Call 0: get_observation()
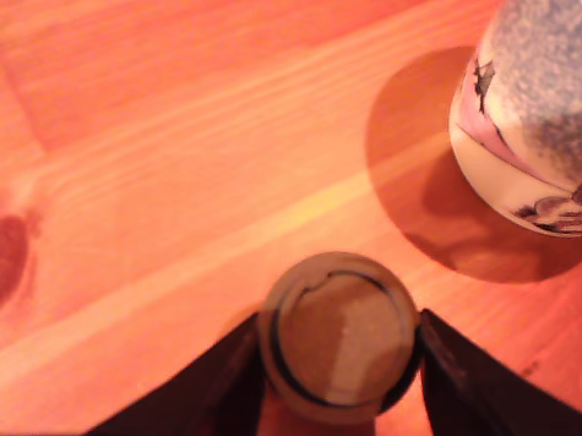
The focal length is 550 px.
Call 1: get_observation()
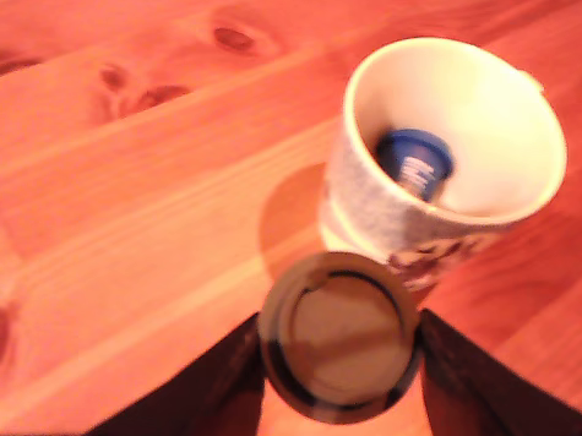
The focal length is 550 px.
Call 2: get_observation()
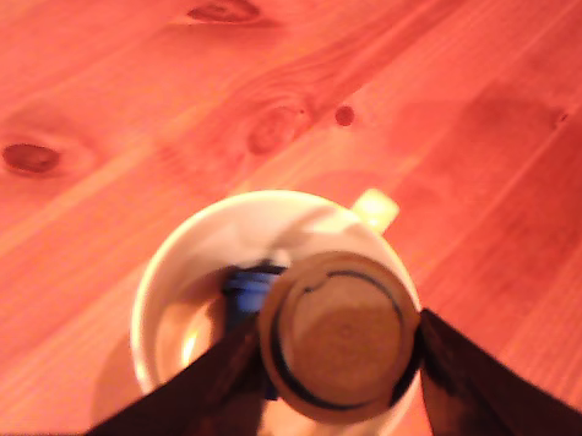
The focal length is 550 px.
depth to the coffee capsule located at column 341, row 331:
11.5 cm
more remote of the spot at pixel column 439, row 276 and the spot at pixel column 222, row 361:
The spot at pixel column 439, row 276
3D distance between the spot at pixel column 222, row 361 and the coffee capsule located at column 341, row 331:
2.6 cm
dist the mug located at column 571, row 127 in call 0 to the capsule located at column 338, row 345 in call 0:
7.2 cm
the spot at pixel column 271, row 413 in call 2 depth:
21.2 cm
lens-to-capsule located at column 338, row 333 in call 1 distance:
11.6 cm
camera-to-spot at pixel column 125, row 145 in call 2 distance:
26.1 cm
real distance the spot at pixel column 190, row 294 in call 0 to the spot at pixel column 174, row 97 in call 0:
6.3 cm
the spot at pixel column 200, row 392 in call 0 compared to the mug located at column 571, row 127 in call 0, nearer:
The spot at pixel column 200, row 392 in call 0
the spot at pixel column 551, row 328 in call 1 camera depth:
25.7 cm
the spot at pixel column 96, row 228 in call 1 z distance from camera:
24.3 cm
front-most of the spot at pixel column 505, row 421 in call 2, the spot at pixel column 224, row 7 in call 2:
The spot at pixel column 505, row 421 in call 2
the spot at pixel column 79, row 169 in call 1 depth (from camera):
25.4 cm
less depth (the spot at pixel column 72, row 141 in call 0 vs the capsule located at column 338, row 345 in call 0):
The capsule located at column 338, row 345 in call 0
